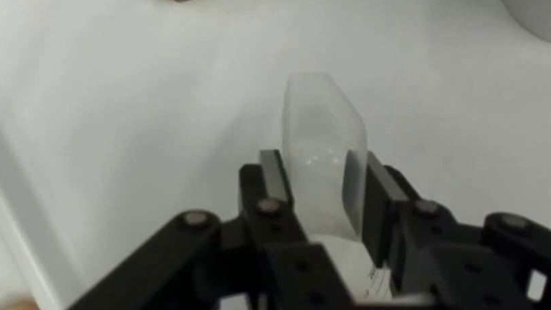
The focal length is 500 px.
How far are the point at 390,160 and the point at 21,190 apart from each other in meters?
0.203

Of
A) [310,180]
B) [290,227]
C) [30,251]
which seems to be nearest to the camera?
[290,227]

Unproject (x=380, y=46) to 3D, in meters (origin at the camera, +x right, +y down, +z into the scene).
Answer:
(0.055, -0.057, 0.266)

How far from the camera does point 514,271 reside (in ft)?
0.412

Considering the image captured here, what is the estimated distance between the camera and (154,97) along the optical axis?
269 mm

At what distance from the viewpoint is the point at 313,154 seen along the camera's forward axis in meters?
0.158

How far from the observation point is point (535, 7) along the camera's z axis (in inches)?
9.24

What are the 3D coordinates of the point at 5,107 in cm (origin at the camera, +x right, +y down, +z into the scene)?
(-15.5, -2.7, 26.9)

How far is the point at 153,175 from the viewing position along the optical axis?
0.273m

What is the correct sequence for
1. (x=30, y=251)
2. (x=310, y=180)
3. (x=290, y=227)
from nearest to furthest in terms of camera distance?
(x=290, y=227) < (x=310, y=180) < (x=30, y=251)

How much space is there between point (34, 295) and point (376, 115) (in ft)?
0.682

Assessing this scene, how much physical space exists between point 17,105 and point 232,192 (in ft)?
0.437

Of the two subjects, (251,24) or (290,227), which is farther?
(251,24)

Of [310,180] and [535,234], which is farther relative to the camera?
[310,180]

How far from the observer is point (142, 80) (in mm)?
268

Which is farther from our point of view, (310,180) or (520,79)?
(520,79)

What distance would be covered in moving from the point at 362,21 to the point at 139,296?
209 millimetres

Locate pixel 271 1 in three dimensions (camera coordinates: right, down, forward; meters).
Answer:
(-0.002, -0.083, 0.263)

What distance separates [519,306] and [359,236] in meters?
0.069

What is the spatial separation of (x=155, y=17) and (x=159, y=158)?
0.256ft

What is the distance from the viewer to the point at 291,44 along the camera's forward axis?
0.266 meters

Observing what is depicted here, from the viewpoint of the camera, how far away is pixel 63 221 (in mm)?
275

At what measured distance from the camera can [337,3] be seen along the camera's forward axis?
0.864ft
